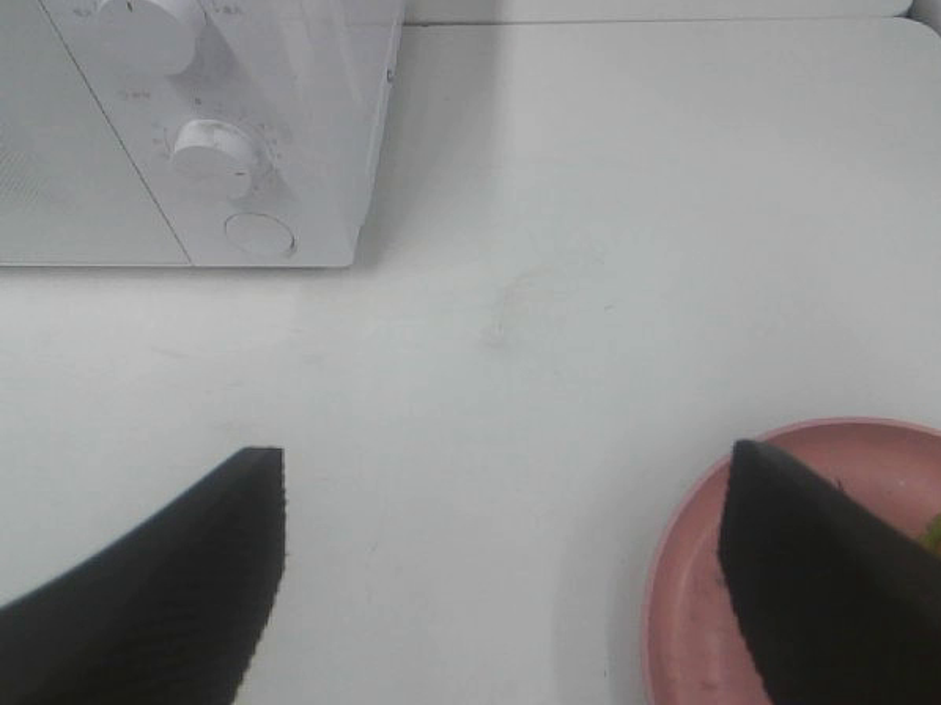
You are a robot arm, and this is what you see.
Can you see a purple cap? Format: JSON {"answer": false}
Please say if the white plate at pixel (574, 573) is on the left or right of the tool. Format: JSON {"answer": null}
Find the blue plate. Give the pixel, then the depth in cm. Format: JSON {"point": null, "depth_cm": null}
